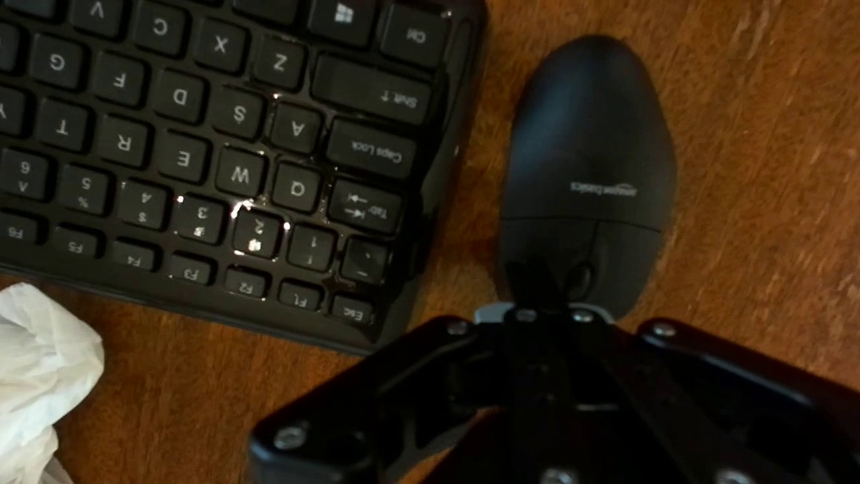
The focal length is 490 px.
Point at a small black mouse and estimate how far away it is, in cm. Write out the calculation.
Pixel: (591, 134)
Opposite edges: (508, 160), (675, 188)
Size in pixels = √((675 − 508)² + (188 − 160)²) = 169 px
Actual size ≈ 5.7 cm
Distance = focal length × actual size ÷ size in pixels = 490 × 5.7 ÷ 169 = 16.5 cm
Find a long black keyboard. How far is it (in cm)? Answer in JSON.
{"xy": [295, 124], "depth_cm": 16.2}
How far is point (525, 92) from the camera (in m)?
0.179
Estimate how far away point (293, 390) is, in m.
0.209
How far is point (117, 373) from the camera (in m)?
0.205
